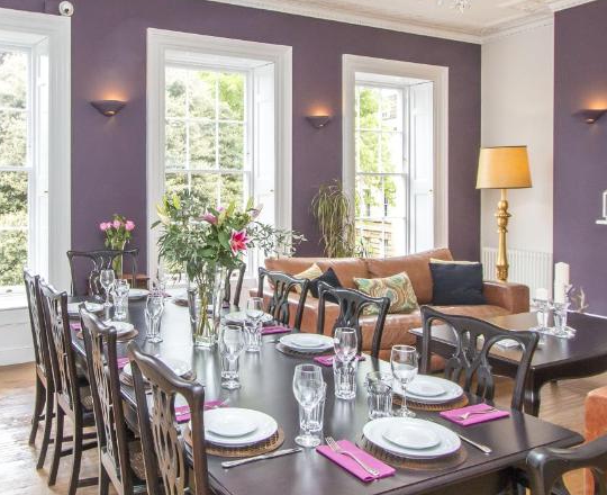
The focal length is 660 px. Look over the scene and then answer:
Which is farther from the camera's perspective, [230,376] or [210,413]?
[230,376]

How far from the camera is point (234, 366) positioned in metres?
2.27

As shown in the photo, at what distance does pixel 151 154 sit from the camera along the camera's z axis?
213 inches

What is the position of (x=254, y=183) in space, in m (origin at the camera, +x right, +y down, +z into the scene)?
(-0.45, -0.60, 6.12)

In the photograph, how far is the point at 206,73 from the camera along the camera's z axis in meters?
5.84

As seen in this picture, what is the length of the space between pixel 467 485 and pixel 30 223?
4.46 m

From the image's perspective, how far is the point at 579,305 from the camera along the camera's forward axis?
11.9 ft

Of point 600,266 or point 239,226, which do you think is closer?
point 239,226

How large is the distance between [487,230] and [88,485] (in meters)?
5.19

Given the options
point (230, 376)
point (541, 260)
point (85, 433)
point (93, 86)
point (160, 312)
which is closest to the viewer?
point (230, 376)

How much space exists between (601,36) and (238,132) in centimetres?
332

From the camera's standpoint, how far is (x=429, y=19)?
254 inches

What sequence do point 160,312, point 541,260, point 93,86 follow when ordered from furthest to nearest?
point 541,260 > point 93,86 > point 160,312

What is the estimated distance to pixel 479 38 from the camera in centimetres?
694

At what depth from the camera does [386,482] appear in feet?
5.06

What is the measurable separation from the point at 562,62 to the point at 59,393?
195 inches

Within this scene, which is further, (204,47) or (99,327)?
(204,47)

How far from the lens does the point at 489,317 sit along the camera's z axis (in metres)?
4.70

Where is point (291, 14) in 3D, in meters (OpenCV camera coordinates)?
(-0.11, -2.15, 5.92)

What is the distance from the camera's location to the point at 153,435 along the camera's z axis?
1.83 meters

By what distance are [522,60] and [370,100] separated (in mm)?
1625

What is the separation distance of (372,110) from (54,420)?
4.29 metres

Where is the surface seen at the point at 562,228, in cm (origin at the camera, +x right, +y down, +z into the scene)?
(239, -17, 593)
